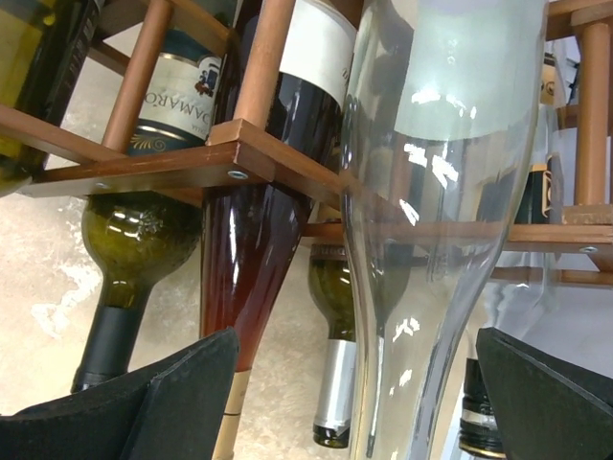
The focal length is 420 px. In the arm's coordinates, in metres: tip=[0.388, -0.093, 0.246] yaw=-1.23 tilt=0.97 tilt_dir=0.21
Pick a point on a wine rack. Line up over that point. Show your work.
Wine rack: pixel (244, 157)
Spot straight below the gripper: (307, 333)
Gap right in the image ≈ -0.042 m
Gap up in the image ≈ 0.064 m
Image right, in the arm's axes = (cos(yaw), sin(yaw)) = (cos(-1.23), sin(-1.23)) = (0.334, -0.942)
Image up, in the arm's axes = (-sin(yaw), cos(yaw)) = (0.942, 0.334)
Move = gap right × image right + gap up × image up = -0.042 × (0.334, -0.942) + 0.064 × (0.942, 0.334) = (0.046, 0.061) m
Goal = tip + move = (0.388, -0.093) + (0.046, 0.061) = (0.434, -0.032) m
Length of the move = √(0.046² + 0.061²) = 0.076 m
Lined up before the move (within 0.02 m)? 0.076 ≥ 0.02, so no
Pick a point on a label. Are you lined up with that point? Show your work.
Label: pixel (334, 404)
Spot straight below the gripper: (307, 333)
Gap right in the image ≈ 0.012 m
Gap up in the image ≈ -0.047 m
Image right, in the arm's axes = (cos(yaw), sin(yaw)) = (cos(-1.23), sin(-1.23)) = (0.334, -0.942)
Image up, in the arm's axes = (-sin(yaw), cos(yaw)) = (0.942, 0.334)
Move = gap right × image right + gap up × image up = 0.012 × (0.334, -0.942) + (-0.047) × (0.942, 0.334) = (-0.040, -0.027) m
Goal = tip + move = (0.388, -0.093) + (-0.040, -0.027) = (0.348, -0.120) m
Length of the move = √((-0.040)² + (-0.027)²) = 0.048 m
Lined up (within 0.02 m)? 0.048 ≥ 0.02, so no
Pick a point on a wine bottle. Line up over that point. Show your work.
Wine bottle: pixel (140, 225)
Spot straight below the gripper: (307, 333)
Gap right in the image ≈ -0.117 m
Gap up in the image ≈ 0.068 m
Image right, in the arm's axes = (cos(yaw), sin(yaw)) = (cos(-1.23), sin(-1.23)) = (0.334, -0.942)
Image up, in the arm's axes = (-sin(yaw), cos(yaw)) = (0.942, 0.334)
Move = gap right × image right + gap up × image up = -0.117 × (0.334, -0.942) + 0.068 × (0.942, 0.334) = (0.025, 0.133) m
Goal = tip + move = (0.388, -0.093) + (0.025, 0.133) = (0.413, 0.040) m
Length of the move = √(0.025² + 0.133²) = 0.135 m
Lined up before the move (within 0.02 m)? 0.135 ≥ 0.02, so no
